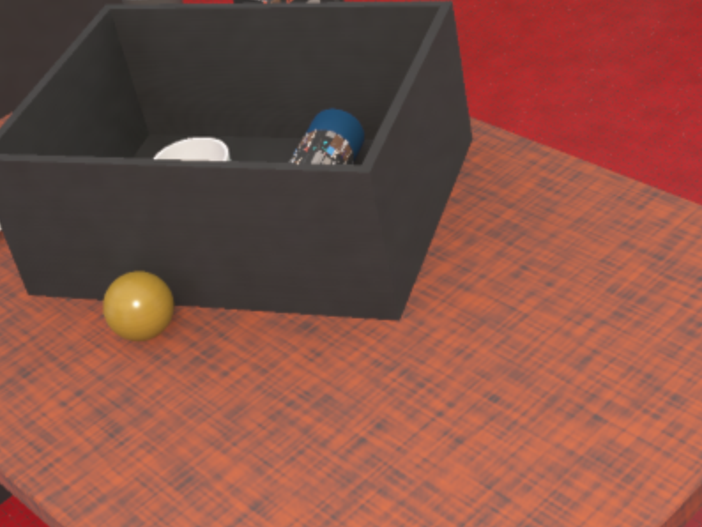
Looking through the camera, the ball at <138, 306> is about 1.28m away.
As the crow flies, the ball at <138, 306> to pixel <133, 112> is 0.37m.
From the camera, pixel <133, 112> is more distant than pixel <416, 105> by 0.28m.
Between pixel <393, 214> and pixel <122, 151>, the one more in the foreground is pixel <393, 214>.
Seen from the camera, pixel <124, 142> lies at a depth of 1.56m.
Pixel <324, 61> appears at a camera distance of 1.48m.
The distance from pixel <393, 214> to pixel <324, 61> is 0.30m.
